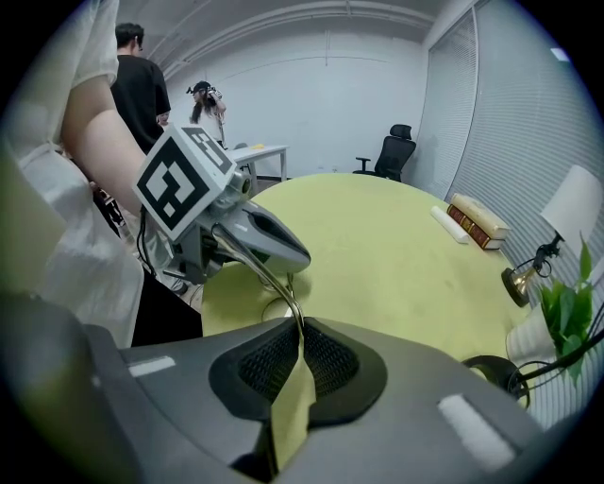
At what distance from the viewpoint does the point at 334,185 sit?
1.731 ft

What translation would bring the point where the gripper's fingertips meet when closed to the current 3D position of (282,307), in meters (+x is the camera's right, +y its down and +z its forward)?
(-0.018, 0.031, 0.073)

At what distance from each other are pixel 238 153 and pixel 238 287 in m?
1.409

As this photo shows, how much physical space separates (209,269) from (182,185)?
100 millimetres

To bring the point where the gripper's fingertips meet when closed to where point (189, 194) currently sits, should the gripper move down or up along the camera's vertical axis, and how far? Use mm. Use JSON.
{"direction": "up", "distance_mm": 87}

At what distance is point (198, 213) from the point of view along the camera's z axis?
85mm

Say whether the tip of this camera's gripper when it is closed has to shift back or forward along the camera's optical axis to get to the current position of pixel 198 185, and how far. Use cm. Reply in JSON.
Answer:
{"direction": "back", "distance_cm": 2.8}

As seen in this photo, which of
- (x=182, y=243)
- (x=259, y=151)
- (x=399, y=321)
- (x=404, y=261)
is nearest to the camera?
(x=182, y=243)

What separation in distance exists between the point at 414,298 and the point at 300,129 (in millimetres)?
2730

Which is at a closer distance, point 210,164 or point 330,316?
point 210,164

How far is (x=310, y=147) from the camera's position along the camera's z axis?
2183 mm

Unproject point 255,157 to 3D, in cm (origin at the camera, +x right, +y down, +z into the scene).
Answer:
(-40.5, -76.1, 110.8)

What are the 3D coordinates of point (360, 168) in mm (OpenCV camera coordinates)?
(994, -1258, 2119)

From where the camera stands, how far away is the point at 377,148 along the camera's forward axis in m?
1.819

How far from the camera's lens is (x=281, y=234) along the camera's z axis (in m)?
0.180

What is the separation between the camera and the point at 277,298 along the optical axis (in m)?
0.189

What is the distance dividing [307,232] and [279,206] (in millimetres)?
141

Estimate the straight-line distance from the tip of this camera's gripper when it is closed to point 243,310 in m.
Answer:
0.104

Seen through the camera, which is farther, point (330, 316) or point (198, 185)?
point (330, 316)

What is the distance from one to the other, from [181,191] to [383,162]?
2.399 metres

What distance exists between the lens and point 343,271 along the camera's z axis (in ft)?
0.734

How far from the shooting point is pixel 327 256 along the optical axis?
0.248 m

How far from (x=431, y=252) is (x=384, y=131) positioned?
7.721 ft

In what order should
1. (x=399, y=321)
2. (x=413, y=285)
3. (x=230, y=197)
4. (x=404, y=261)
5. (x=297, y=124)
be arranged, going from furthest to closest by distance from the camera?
(x=297, y=124), (x=404, y=261), (x=413, y=285), (x=399, y=321), (x=230, y=197)

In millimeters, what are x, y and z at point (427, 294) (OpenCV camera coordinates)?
(211, 84, 186)

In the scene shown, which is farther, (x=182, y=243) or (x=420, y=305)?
(x=420, y=305)

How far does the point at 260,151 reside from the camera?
114.5 centimetres
